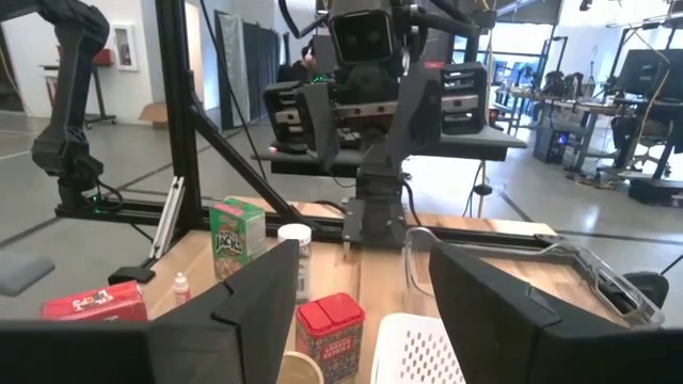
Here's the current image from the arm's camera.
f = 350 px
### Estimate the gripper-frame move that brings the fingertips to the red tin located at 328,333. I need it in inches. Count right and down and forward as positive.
(-0.8, 7.5, 6.8)

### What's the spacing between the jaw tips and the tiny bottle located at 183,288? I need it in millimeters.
427

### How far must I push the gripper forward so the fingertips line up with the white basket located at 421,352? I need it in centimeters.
18.4

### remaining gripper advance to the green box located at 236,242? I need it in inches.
13.3

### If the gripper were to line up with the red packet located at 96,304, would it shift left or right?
left

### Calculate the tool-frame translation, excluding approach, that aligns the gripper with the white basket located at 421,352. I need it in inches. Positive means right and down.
(3.0, 8.9)

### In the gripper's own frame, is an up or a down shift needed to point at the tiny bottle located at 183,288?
down

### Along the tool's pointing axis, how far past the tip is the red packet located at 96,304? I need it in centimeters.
14.6

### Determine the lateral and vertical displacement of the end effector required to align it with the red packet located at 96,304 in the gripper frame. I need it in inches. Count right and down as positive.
(-8.6, 5.4)

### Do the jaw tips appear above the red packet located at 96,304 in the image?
yes

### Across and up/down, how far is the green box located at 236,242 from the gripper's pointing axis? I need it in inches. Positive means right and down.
(-6.1, 7.1)

